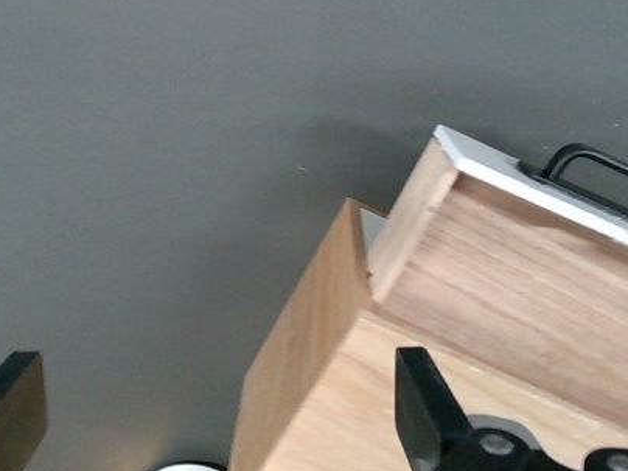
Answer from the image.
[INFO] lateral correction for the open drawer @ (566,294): Right
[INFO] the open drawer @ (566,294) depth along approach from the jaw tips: 31 cm
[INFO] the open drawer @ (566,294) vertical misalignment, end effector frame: 7 cm down
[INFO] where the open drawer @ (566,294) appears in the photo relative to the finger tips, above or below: Above
